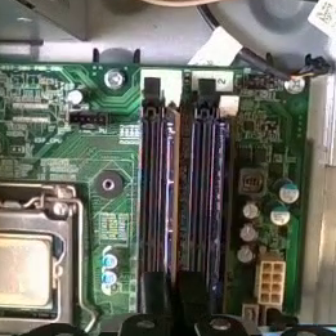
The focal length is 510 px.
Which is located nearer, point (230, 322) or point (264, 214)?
point (230, 322)

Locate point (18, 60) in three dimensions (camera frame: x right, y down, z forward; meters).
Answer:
(-0.062, -0.045, 0.205)

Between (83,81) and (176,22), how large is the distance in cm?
4.6

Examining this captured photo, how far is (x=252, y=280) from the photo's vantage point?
213 millimetres

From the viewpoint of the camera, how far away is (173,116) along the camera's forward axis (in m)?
0.193

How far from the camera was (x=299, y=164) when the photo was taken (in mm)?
213

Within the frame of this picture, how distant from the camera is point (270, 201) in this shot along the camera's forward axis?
21.1cm

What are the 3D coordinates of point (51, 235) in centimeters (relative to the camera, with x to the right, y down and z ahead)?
(-4.9, 2.8, 21.0)

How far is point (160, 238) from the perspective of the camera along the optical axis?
209mm

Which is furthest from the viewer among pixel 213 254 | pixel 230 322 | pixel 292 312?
pixel 292 312

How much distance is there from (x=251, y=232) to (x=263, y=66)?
0.215ft

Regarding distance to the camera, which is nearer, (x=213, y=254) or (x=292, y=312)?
(x=213, y=254)

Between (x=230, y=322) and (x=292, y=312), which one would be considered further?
(x=292, y=312)

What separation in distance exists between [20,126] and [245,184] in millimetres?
95

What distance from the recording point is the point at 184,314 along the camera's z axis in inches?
5.26

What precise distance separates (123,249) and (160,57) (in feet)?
0.270

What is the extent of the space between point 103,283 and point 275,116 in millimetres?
101

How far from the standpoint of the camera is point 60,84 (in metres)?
0.205

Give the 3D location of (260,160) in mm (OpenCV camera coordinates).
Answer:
(38, -3, 211)

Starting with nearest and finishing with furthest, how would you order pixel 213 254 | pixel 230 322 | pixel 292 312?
pixel 230 322 → pixel 213 254 → pixel 292 312

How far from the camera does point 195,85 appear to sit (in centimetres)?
20.2

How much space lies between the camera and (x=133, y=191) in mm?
212

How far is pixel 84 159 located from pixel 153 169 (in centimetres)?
3.0
